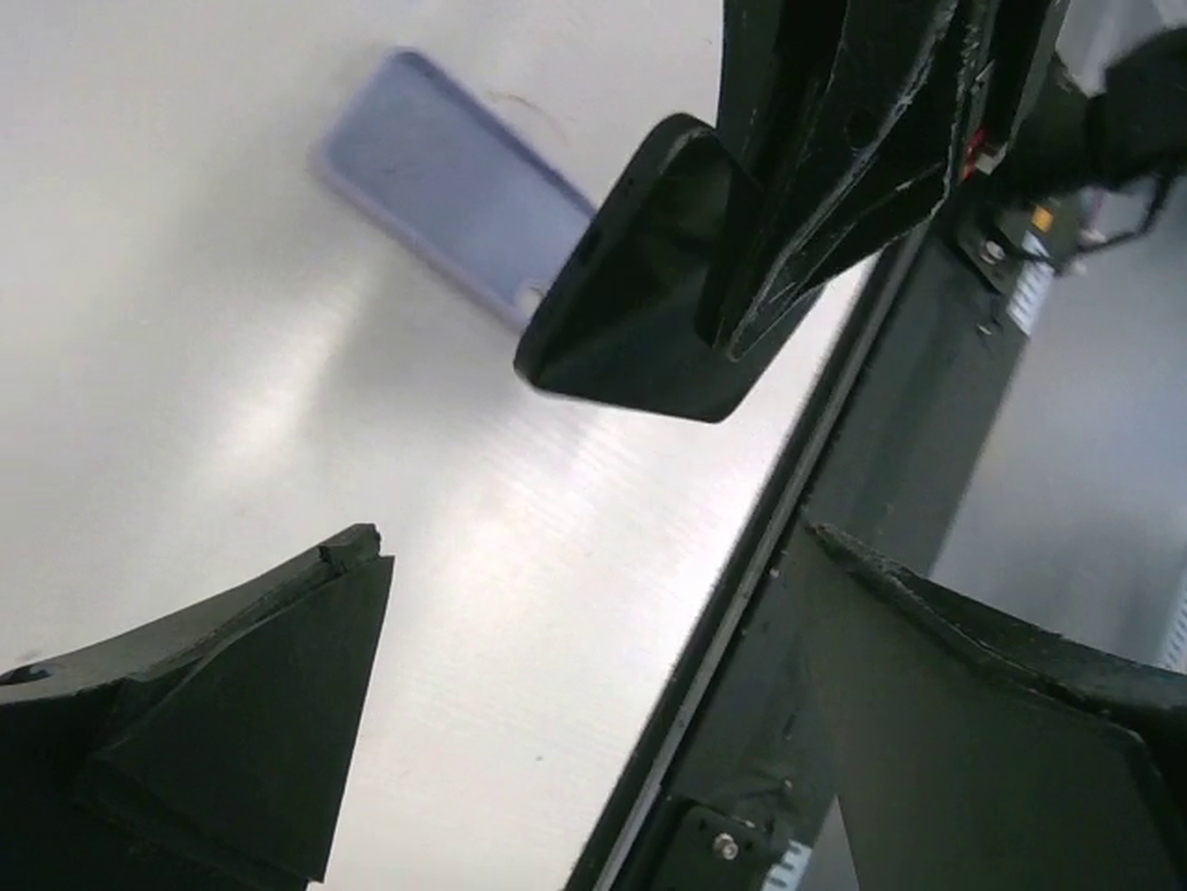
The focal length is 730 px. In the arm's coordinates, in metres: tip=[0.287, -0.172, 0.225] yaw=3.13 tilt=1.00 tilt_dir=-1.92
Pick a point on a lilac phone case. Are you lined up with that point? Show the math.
Lilac phone case: pixel (418, 153)
Going straight down, the gripper lands at: (398, 508)
Gap right in the image ≈ 0.004 m
Gap up in the image ≈ 0.163 m
Image right, in the arm's axes = (cos(yaw), sin(yaw)) = (cos(3.13), sin(3.13)) = (-1.000, 0.012)
Image up, in the arm's axes = (-sin(yaw), cos(yaw)) = (-0.012, -1.000)
Move = gap right × image right + gap up × image up = 0.004 × (-1.000, 0.012) + 0.163 × (-0.012, -1.000) = (-0.006, -0.163) m
New position = tip + move = (0.287, -0.172) + (-0.006, -0.163) = (0.281, -0.335) m
Length of the move = √((-0.006)² + (-0.163)²) = 0.163 m
Lined up (within 0.02 m)? 0.163 ≥ 0.02, so no
